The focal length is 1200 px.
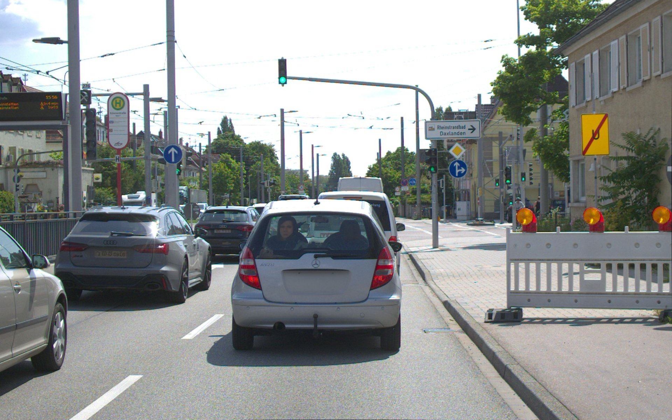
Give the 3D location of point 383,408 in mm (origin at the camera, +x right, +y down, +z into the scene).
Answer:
(374, 1527, 9103)

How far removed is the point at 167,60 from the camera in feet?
119

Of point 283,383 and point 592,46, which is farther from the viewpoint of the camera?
point 592,46

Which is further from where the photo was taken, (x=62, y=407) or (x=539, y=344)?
(x=539, y=344)

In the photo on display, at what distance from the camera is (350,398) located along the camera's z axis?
31.5ft

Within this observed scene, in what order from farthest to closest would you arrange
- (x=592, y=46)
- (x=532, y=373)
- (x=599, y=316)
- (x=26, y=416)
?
(x=592, y=46) → (x=599, y=316) → (x=532, y=373) → (x=26, y=416)

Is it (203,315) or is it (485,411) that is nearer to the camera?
(485,411)

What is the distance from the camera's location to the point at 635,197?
30.8m

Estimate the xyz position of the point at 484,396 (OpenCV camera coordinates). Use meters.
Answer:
(1.22, 1.53, 9.68)

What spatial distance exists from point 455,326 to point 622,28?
709 inches

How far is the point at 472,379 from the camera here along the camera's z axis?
1056 centimetres

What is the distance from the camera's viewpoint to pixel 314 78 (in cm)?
3879

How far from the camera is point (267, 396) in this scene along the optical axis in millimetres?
9559

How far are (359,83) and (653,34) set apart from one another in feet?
40.4

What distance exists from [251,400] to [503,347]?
3.70 meters

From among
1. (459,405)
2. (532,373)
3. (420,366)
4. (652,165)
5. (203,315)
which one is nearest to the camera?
(459,405)

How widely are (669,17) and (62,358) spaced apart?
20303 millimetres

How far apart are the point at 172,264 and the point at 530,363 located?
783 centimetres

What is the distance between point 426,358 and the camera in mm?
12072

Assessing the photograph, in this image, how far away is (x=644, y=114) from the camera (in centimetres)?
2964

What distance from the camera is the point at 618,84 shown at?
108ft

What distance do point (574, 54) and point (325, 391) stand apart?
96.4ft

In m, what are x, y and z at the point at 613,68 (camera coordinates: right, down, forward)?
(7.70, -3.75, 32.97)
